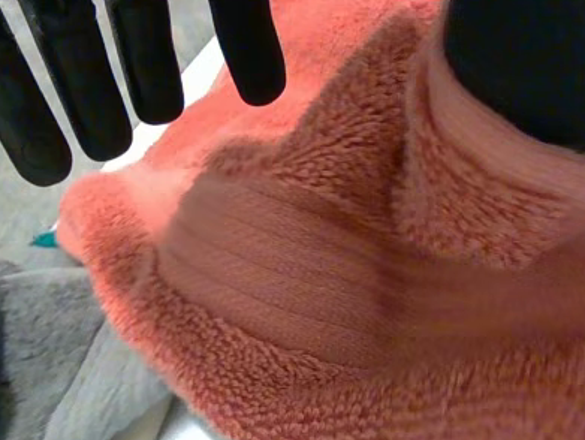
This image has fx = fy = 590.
<question>Could you estimate how far the spot at <29, 51> is from the camera (m)?</question>
<answer>0.56 m</answer>
<question>Depth reading at the spot at <45, 273> (m)?</question>
<answer>0.23 m</answer>
<question>The spot at <72, 346> is it farther from camera than the spot at <18, 232>? Answer yes or no.</question>
<answer>no</answer>
<question>what depth is the spot at <139, 416> at
Report lengths in m.</question>
<answer>0.18 m</answer>
<question>distance from camera to the spot at <60, 300> (m)?</question>
<answer>0.21 m</answer>
<question>How far would I have to move to get from the spot at <51, 92> to the spot at <60, 300> in a straight line (m)?</question>
<answer>0.43 m</answer>
<question>The spot at <51, 92> is how far from the camera (m)?</question>
<answer>0.58 m</answer>
